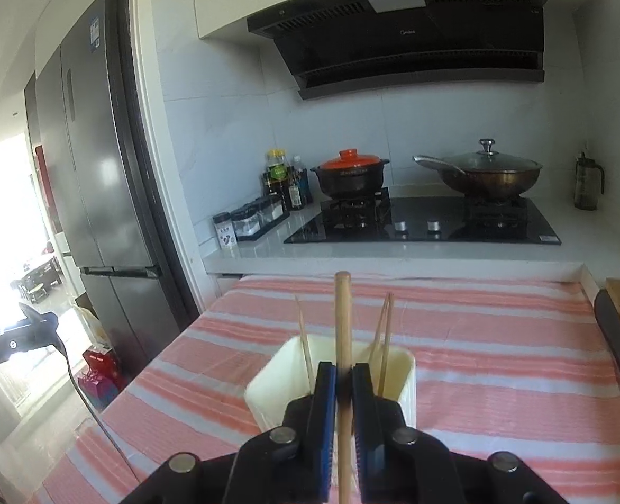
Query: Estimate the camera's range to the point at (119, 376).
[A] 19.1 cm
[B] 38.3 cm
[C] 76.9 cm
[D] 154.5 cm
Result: D
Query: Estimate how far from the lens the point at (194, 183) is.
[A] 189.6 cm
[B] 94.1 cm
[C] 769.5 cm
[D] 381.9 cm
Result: B
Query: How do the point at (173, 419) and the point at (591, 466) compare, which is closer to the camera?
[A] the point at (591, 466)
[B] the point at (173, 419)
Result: A
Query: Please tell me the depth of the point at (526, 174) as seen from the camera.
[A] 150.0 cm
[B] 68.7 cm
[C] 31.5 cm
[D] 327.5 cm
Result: B
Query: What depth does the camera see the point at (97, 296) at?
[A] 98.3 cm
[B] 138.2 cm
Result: B
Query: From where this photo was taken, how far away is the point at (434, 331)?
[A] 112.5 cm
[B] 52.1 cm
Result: B
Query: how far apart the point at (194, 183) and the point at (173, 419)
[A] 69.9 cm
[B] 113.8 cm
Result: A
